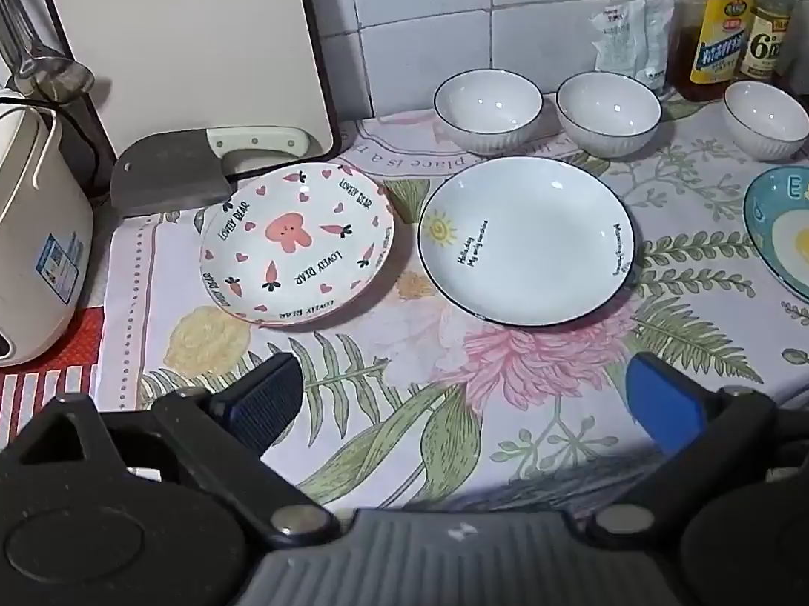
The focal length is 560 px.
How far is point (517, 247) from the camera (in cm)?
53.1
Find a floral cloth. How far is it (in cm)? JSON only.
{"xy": [431, 403], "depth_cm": 44.1}
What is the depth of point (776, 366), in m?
0.439
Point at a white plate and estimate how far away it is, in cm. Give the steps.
Pixel: (529, 243)
Opposite edges: (419, 241), (633, 241)
Size in pixels = 633 - 419 = 214 px
Actual size ~ 20.1 cm
Distance from the camera = focal length * actual size / size in pixels = 560 * 20.1 / 214 = 52.6 cm
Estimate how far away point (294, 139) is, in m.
0.573
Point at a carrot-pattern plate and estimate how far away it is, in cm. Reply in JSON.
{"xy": [303, 236], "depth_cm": 55.1}
